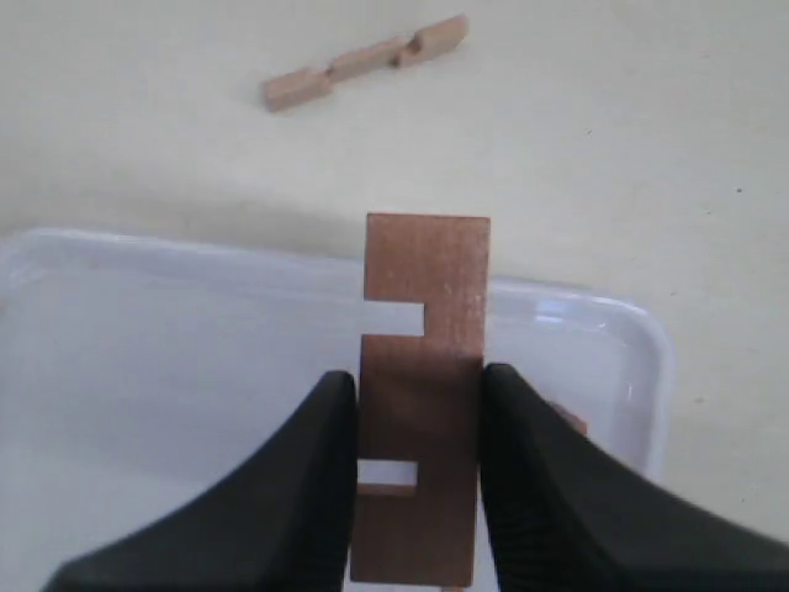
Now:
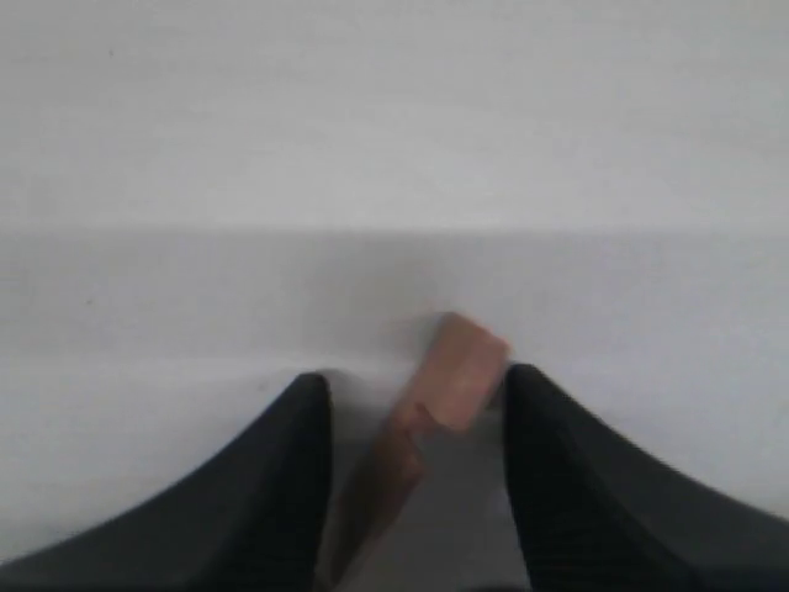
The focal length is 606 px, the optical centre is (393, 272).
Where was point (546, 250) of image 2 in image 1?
[493, 16]
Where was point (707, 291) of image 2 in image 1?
[565, 65]
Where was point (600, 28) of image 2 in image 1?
out of view
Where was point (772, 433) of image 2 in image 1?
[573, 146]
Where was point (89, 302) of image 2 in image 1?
out of view
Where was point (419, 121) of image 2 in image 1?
out of view
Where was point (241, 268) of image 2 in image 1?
out of view
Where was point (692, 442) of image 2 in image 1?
[534, 138]
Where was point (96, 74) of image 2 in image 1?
out of view
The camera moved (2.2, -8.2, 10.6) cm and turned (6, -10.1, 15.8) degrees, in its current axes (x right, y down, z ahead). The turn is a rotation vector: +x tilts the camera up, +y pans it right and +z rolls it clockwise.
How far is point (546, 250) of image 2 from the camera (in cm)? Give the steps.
Match in image 1: (493, 16)
Lens distortion: small
Corrected for the turn = (493, 16) rotated by (-6, 10.1, -15.8) degrees = (533, 48)
Disparity in y = 48 - 250 = -202 px
Pixels from centre = 48 - 272 = -224 px
Depth = (focal length * move down - pixels from centre * move ahead) / disparity = (606 * (-8.2) - (-224) * 10.6) / (-202) = (-4969.2 - (-2374.4)) / (-202) = -2594.8 / (-202) = 12.8 cm
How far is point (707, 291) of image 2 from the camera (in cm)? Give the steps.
Match in image 1: (565, 65)
Lens distortion: small
Corrected for the turn = (565, 65) rotated by (-6, 10.1, -15.8) degrees = (620, 69)
Disparity in y = 69 - 291 = -222 px
Pixels from centre = 69 - 272 = -203 px
Depth = (focal length * move down - pixels from centre * move ahead) / disparity = (606 * (-8.2) - (-203) * 10.6) / (-222) = (-4969.2 - (-2151.8)) / (-222) = -2817.4 / (-222) = 12.7 cm
